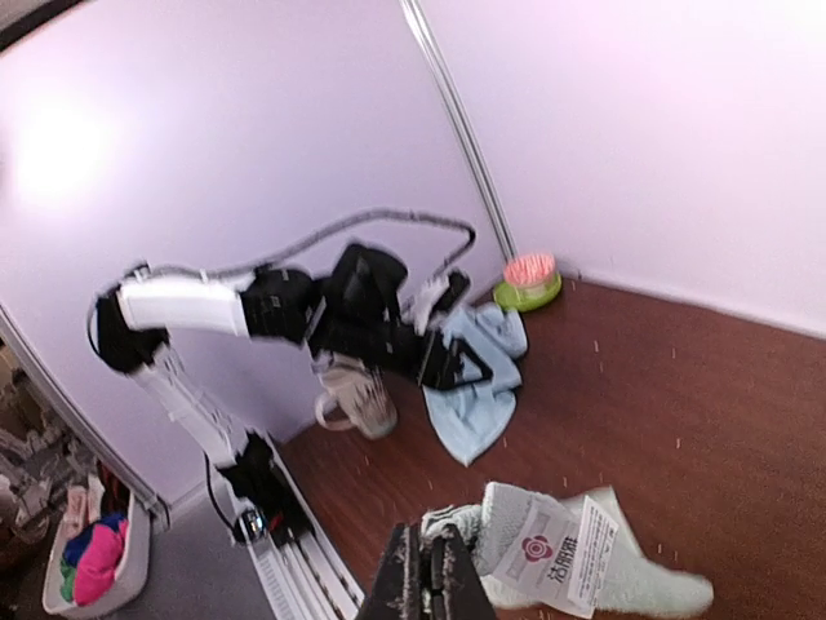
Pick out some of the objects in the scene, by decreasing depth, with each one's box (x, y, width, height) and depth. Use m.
1. white plastic basket: [43, 495, 108, 124], 0.550 m
2. pink cloth: [74, 519, 54, 87], 0.492 m

